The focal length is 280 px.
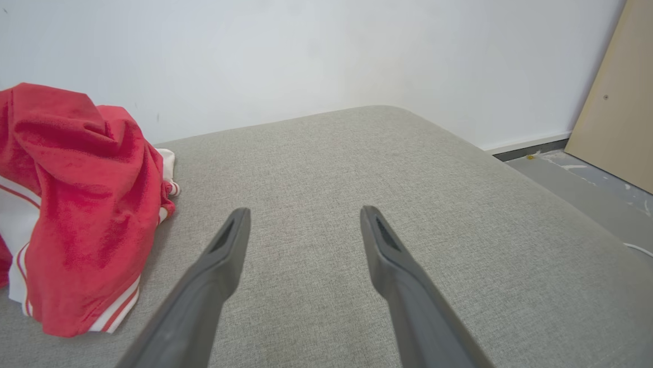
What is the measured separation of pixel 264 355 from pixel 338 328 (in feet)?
0.170

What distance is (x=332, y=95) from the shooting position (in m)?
0.723

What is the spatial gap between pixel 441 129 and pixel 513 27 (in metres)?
0.555

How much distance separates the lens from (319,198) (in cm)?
28.6

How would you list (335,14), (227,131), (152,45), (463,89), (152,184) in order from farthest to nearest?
(463,89) > (335,14) > (152,45) > (227,131) > (152,184)

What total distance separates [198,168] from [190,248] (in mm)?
144

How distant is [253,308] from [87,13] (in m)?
0.665

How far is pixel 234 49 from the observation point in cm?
61.4

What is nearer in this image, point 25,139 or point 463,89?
point 25,139

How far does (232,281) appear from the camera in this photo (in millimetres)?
85

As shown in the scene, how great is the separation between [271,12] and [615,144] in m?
1.098

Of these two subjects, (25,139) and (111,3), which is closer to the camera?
(25,139)

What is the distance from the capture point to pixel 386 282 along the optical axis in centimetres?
8.2

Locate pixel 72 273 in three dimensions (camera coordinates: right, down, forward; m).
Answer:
(-0.177, 0.062, 0.173)

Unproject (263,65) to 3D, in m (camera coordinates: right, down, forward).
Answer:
(-0.143, -0.271, 0.647)

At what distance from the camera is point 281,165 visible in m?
0.345

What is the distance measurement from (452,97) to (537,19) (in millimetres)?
297

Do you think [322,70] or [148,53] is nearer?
[148,53]

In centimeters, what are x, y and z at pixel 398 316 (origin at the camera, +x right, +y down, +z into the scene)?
(1.9, 3.6, 7.1)

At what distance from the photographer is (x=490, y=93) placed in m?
0.853

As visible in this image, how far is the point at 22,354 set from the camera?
0.532ft

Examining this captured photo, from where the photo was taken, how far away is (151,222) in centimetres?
21.9

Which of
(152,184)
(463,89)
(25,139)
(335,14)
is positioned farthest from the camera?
(463,89)
